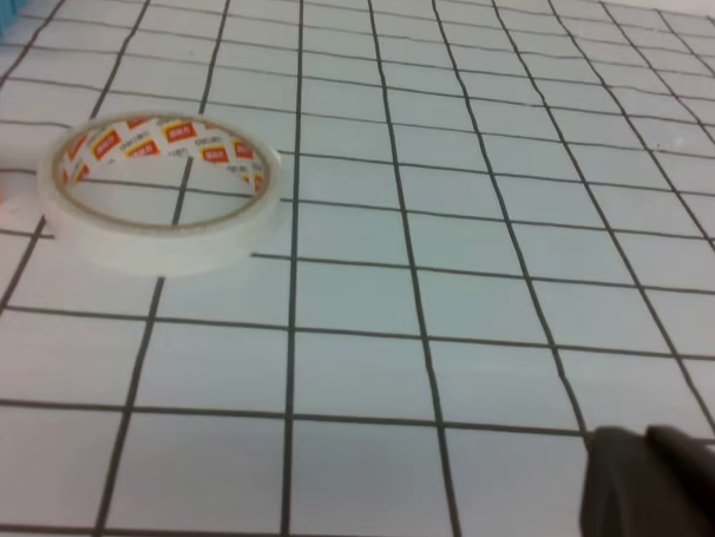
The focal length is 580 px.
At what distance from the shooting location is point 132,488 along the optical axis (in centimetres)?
23.4

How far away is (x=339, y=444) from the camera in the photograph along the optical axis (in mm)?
274

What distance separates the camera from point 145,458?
24.4cm

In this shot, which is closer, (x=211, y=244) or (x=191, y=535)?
(x=191, y=535)

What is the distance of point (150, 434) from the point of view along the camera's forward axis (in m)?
0.253

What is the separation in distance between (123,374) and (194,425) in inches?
1.73

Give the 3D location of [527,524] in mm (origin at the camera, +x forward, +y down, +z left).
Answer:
(264, 116, -77)

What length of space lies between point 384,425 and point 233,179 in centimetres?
20.3

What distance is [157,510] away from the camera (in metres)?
0.230

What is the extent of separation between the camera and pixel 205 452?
0.252 meters

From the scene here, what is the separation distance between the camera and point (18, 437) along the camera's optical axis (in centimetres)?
23.8

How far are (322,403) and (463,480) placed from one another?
0.250 feet

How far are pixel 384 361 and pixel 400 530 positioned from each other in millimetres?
91

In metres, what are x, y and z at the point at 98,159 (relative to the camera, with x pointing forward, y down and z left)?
(0.373, -0.070, 0.166)

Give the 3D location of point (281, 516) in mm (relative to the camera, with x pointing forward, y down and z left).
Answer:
(242, 103, 32)

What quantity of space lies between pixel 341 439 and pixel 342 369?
4.0 cm

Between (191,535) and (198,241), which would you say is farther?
(198,241)

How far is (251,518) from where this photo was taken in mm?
238

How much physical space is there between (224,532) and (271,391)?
0.234 feet

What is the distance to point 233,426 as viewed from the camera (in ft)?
0.869
